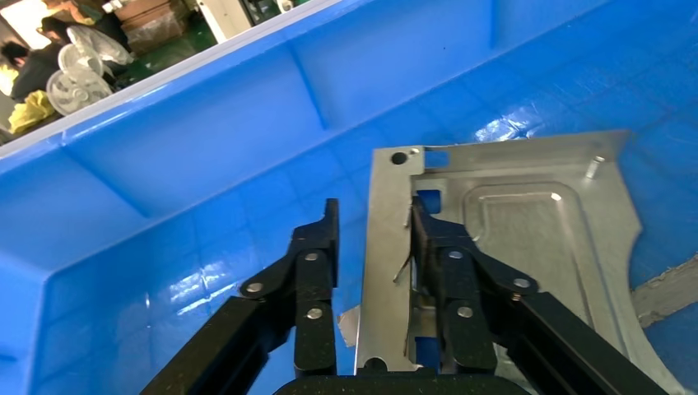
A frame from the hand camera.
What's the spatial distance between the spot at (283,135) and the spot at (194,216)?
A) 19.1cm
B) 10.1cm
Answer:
B) 10.1cm
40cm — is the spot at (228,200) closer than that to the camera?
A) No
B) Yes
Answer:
B) Yes
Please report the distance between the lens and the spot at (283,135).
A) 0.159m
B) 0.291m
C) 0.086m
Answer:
B) 0.291m
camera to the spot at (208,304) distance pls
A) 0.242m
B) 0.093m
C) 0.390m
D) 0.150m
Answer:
A) 0.242m
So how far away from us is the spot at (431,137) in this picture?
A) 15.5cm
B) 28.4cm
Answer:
B) 28.4cm
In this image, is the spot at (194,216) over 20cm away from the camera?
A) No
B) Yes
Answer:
B) Yes
